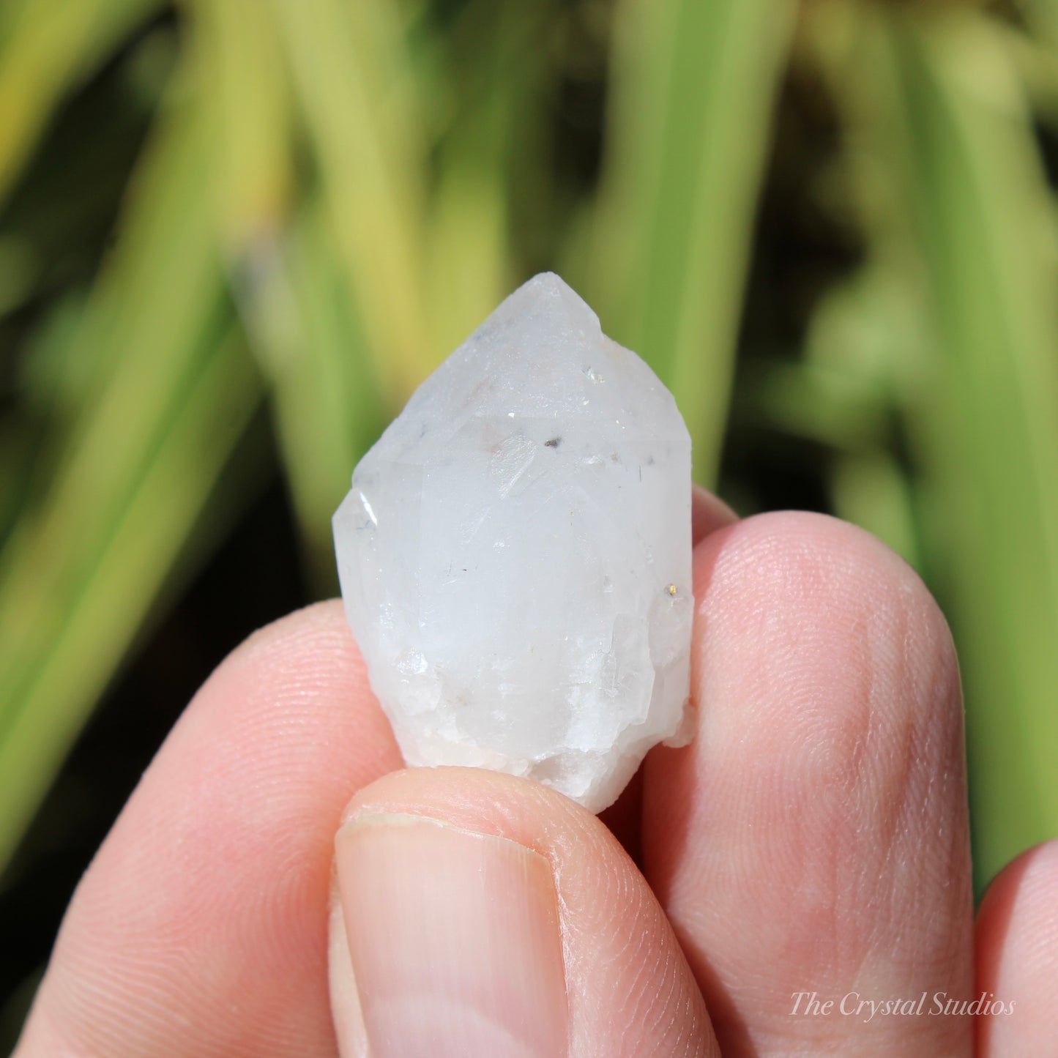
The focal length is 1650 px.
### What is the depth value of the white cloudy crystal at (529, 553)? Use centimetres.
~9 centimetres

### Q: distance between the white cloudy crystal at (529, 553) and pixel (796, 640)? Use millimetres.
~17 millimetres

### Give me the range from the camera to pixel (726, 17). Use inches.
~5 inches

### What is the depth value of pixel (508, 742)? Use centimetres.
~9 centimetres

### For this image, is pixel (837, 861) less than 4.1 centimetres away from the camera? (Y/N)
N

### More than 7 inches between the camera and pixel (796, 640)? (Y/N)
N

